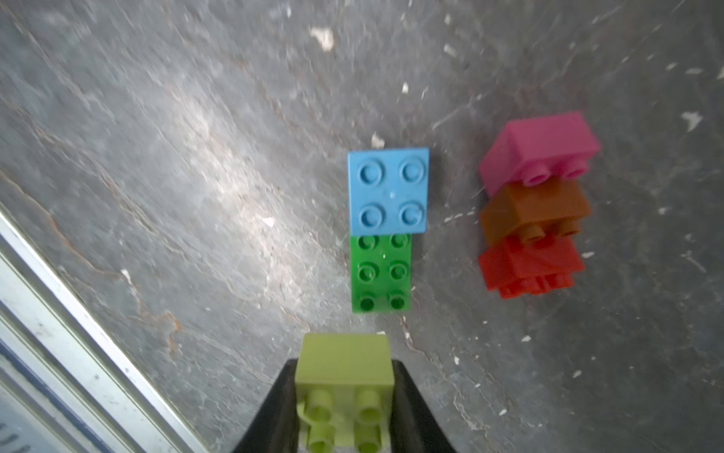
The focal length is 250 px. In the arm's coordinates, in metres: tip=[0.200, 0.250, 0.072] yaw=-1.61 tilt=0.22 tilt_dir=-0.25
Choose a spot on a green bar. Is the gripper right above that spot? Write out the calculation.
Green bar: at (382, 275)
Spot straight below the gripper: (350, 372)
Offset right in the picture: about 0.018 m
Offset up in the picture: about 0.018 m
Picture right, in the arm's axes = (cos(yaw), sin(yaw)) = (cos(-1.61), sin(-1.61)) = (-0.039, -0.999)
Picture up, in the arm's axes = (-sin(yaw), cos(yaw)) = (0.999, -0.039)
Move = offset right * picture right + offset up * picture up = 0.018 * (-0.039, -0.999) + 0.018 * (0.999, -0.039) = (0.017, -0.019) m
Goal = tip + move = (0.200, 0.250) + (0.017, -0.019) = (0.217, 0.231) m
Length of the move = sqrt(0.017^2 + (-0.019)^2) = 0.025 m
Lined up (within 0.02 m)? 0.025 >= 0.02, so no
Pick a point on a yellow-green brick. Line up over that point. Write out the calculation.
Yellow-green brick: at (345, 358)
Spot straight below the gripper: (350, 372)
Offset right in the picture: about -0.002 m
Offset up in the picture: about 0.012 m
Picture right, in the arm's axes = (cos(yaw), sin(yaw)) = (cos(-1.61), sin(-1.61)) = (-0.039, -0.999)
Picture up, in the arm's axes = (-sin(yaw), cos(yaw)) = (0.999, -0.039)
Move = offset right * picture right + offset up * picture up = -0.002 * (-0.039, -0.999) + 0.012 * (0.999, -0.039) = (0.012, 0.002) m
Goal = tip + move = (0.200, 0.250) + (0.012, 0.002) = (0.212, 0.252) m
Length of the move = sqrt(0.012^2 + 0.002^2) = 0.012 m
Lined up to begin with (within 0.02 m)? 0.012 < 0.02, so yes
